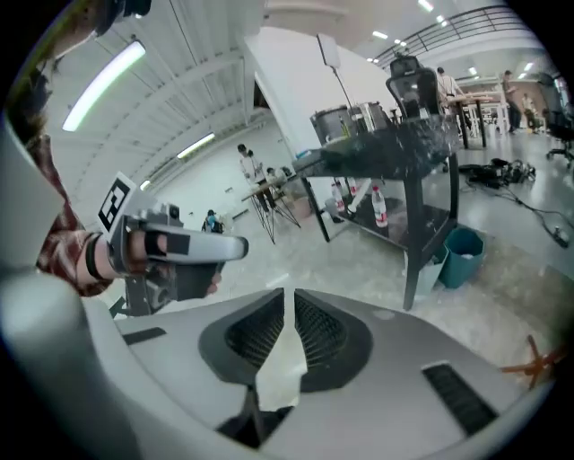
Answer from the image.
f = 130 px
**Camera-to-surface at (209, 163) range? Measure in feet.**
13.2 feet or so.

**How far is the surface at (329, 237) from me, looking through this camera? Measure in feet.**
I'd say 4.9 feet.

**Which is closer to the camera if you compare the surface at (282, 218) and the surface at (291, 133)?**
The surface at (291, 133) is the nearer one.

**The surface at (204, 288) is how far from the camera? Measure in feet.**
It's about 0.5 feet away.

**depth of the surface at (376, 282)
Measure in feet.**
I'd estimate 2.6 feet.

